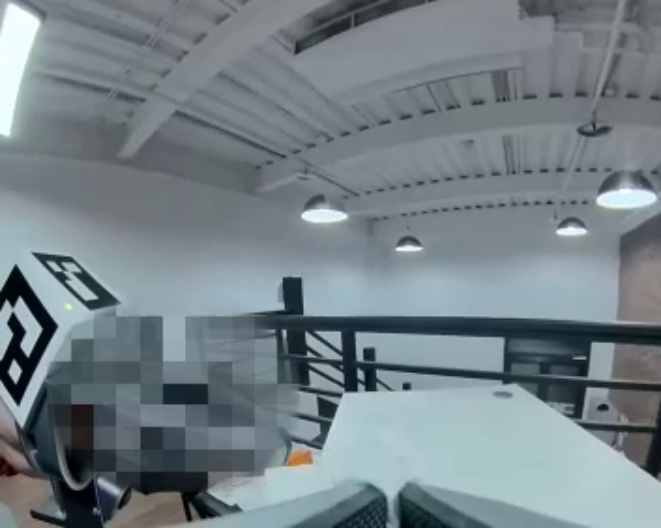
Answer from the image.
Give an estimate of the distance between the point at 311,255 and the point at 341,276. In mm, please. 887 millimeters.
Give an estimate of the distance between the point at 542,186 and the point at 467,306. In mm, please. 2914 millimeters.
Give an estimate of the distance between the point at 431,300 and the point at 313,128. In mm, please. 4282 millimeters.
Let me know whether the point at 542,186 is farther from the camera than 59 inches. Yes.
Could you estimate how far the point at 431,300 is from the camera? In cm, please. 601.2 centimeters.
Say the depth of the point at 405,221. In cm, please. 652.5 centimeters.
